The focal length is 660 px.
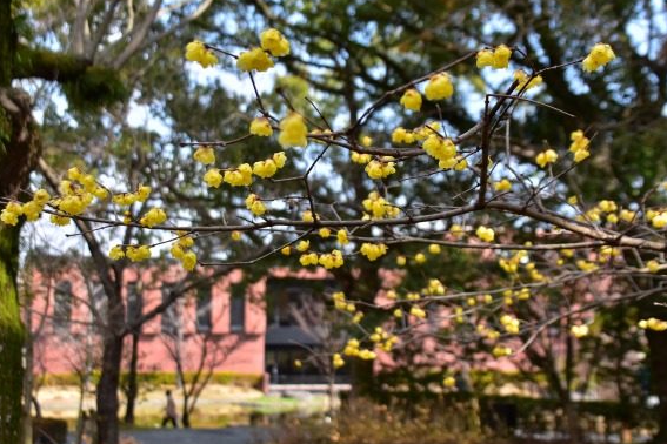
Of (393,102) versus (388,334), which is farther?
(393,102)

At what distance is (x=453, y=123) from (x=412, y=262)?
271 centimetres

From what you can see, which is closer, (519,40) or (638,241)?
(638,241)

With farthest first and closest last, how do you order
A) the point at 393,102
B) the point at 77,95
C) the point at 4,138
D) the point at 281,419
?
1. the point at 281,419
2. the point at 393,102
3. the point at 77,95
4. the point at 4,138

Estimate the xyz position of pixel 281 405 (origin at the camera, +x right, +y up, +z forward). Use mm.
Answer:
(-2031, -7222, 25865)

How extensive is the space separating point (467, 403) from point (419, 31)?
292 inches

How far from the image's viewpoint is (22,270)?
9.80m

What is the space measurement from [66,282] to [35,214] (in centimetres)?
1144

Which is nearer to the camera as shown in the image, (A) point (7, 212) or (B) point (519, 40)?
(A) point (7, 212)

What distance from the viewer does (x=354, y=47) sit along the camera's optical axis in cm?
1172

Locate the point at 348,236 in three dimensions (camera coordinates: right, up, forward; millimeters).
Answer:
(75, -72, 3249)

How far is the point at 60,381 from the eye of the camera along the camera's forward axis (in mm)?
15886

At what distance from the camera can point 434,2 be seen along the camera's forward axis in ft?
34.2

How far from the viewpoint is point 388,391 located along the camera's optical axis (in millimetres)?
14044

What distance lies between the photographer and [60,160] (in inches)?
354

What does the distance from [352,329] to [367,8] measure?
5.23 m

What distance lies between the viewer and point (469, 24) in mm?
10334

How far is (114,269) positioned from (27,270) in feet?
8.45

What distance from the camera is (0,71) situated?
16.9 ft

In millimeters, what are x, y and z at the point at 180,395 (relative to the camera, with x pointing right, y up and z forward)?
(-6301, -7148, 27142)

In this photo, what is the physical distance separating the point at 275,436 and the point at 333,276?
11.0 feet

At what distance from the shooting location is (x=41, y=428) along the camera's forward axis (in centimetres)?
1202

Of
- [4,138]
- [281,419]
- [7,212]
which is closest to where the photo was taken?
[7,212]
